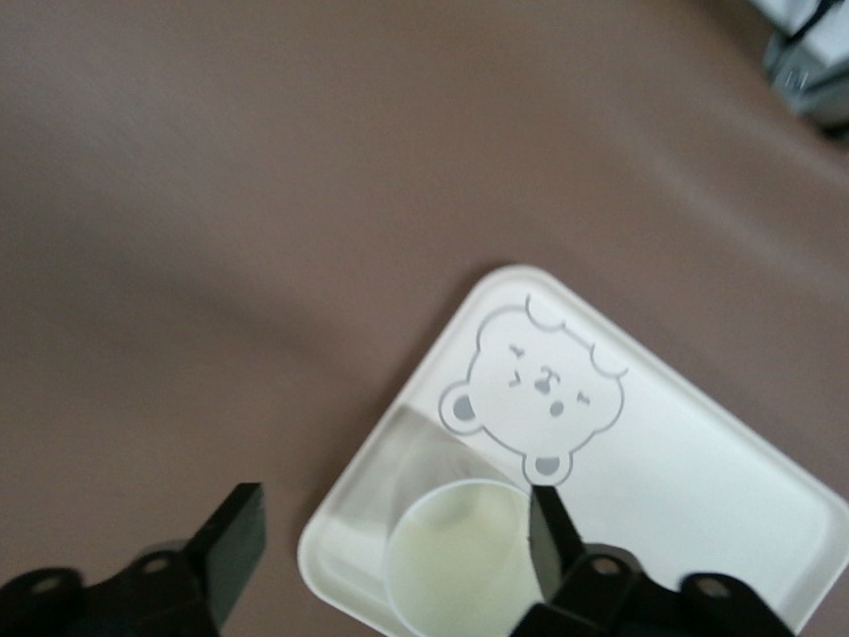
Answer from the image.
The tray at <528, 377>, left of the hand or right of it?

right

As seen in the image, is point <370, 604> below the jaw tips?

yes

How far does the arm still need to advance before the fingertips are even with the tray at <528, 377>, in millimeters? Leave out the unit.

135

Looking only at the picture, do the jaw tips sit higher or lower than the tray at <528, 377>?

lower

